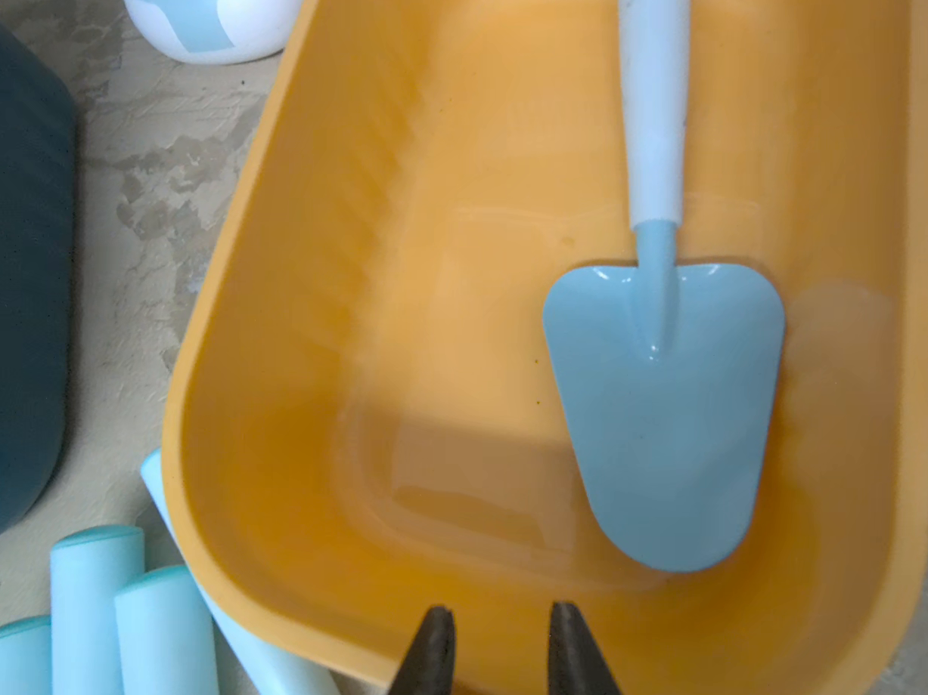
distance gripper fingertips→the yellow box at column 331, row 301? 119 millimetres
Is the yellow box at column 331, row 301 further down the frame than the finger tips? no
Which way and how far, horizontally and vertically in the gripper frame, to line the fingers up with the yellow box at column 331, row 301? 58 millimetres to the left, 26 millimetres up
